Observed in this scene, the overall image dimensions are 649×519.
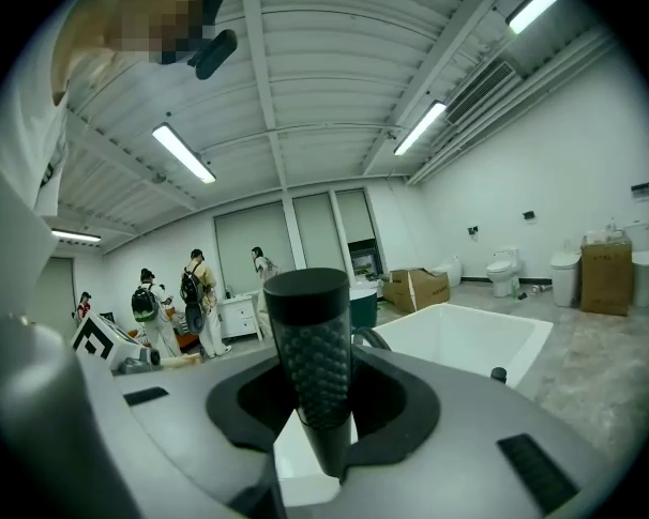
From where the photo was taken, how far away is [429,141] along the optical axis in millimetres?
2402

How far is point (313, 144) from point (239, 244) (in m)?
2.354

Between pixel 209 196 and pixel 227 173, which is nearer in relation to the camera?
pixel 227 173

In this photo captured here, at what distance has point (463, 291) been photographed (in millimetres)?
2332

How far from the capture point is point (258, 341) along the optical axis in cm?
238.8

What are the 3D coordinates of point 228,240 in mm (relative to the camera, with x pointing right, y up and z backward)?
(-2015, 410, -3106)

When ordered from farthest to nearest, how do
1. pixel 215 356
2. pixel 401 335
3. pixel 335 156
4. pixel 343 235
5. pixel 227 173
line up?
pixel 343 235, pixel 335 156, pixel 227 173, pixel 215 356, pixel 401 335

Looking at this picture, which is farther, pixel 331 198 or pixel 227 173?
pixel 331 198

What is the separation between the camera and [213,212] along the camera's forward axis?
3.009 metres

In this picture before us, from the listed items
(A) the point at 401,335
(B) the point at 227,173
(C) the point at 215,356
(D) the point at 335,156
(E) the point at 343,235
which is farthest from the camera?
(E) the point at 343,235

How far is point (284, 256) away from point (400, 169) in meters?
3.283

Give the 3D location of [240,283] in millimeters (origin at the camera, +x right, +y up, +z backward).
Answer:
(-1713, -477, -3061)

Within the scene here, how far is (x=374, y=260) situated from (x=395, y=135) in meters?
2.535

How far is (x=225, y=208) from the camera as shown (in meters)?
3.049

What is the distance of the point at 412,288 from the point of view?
7.001 ft

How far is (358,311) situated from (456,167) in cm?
336.3

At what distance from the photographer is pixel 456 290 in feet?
8.167

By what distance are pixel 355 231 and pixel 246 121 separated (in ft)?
9.143

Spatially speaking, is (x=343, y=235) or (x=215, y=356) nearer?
(x=215, y=356)

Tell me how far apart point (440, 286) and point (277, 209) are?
3.346 m

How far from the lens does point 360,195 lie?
358.6 centimetres

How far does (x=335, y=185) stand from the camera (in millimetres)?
3370

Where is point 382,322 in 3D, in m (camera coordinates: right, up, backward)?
(0.863, -0.934, -2.219)
